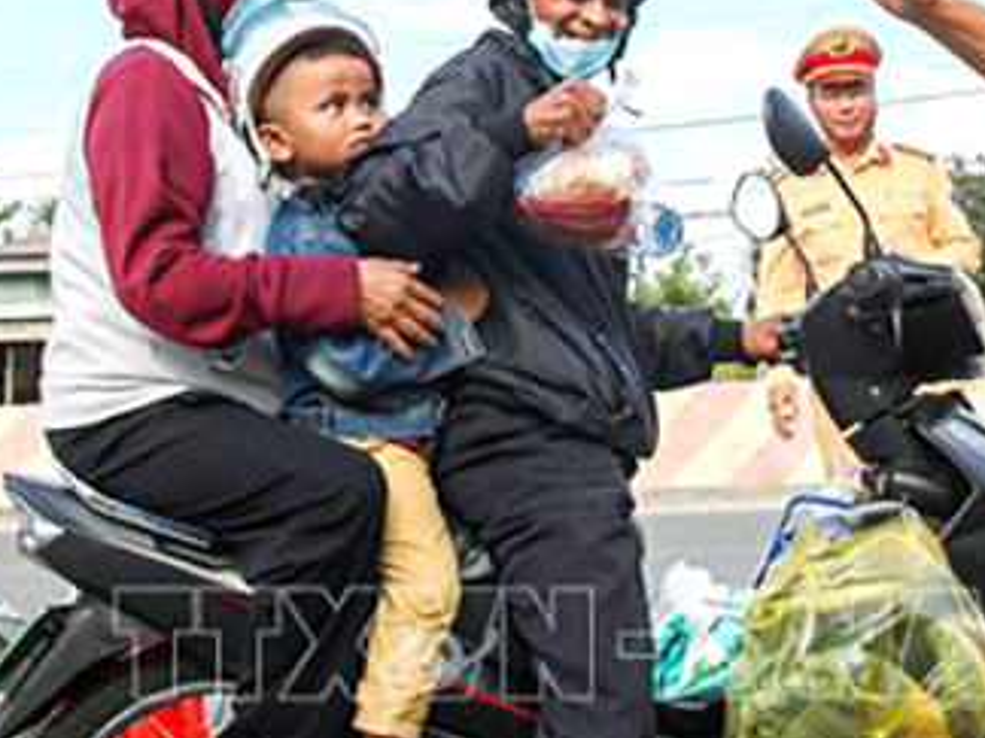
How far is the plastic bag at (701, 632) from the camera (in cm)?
290.2
